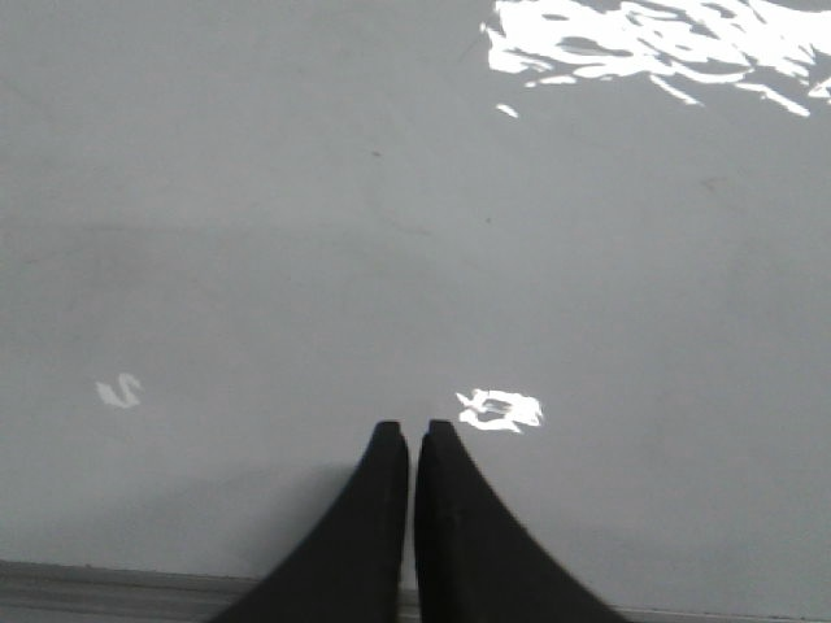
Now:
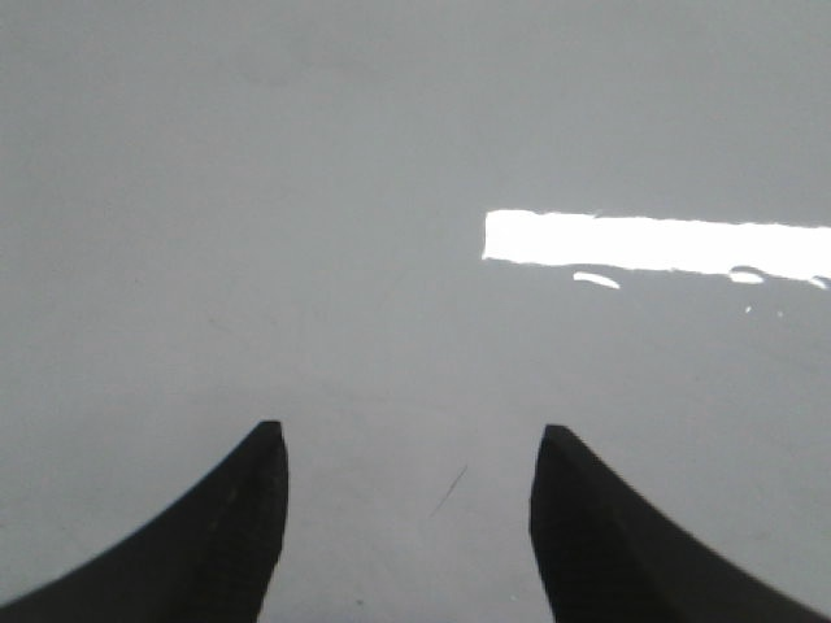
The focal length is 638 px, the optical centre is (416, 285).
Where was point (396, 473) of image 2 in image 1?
[416, 17]
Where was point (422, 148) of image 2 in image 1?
out of view
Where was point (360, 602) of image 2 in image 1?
[377, 160]
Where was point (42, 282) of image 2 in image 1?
out of view
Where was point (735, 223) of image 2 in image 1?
out of view
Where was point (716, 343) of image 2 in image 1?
out of view
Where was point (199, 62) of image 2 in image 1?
out of view
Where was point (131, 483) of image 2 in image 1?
[84, 32]
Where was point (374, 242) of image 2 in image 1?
out of view
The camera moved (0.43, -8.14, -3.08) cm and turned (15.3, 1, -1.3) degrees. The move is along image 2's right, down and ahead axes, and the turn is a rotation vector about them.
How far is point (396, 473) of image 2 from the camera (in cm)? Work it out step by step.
Same point in image 1: (416, 17)
Lens distortion: small
Corrected for the turn = (416, 17) rotated by (-15.3, -1, 1.3) degrees = (409, 201)
Parallax in y = 201 - 473 = -272 px
Pixels from centre = 201 - 285 = -84 px
Depth = (focal length * move down - pixels from centre * move ahead) / parallax = (638 * (-8.14) - (-84) * (-3.08)) / (-272) = (-5193.32 - 258.72) / (-272) = -5452.04 / (-272) = 20.0 cm
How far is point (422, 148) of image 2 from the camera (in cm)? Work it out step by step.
Same point in image 1: out of view, so can't triangulate
Depth by eye: about 24.3 cm
